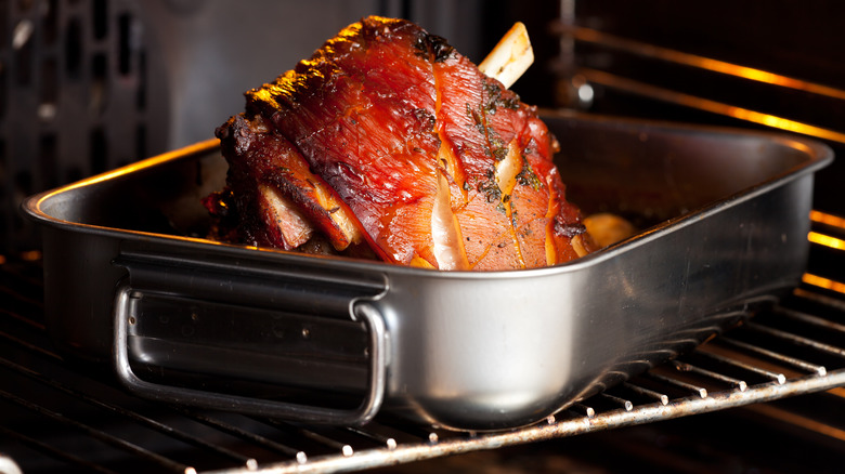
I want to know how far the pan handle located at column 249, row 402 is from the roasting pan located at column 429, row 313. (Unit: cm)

I'd say 9.9 centimetres.

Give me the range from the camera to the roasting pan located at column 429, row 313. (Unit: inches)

I'd estimate 26.6 inches.

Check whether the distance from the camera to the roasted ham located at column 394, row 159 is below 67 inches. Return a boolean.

true

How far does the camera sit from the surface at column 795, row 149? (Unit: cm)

Its depth is about 94.6 centimetres.

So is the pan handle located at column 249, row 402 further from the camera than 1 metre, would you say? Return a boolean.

false

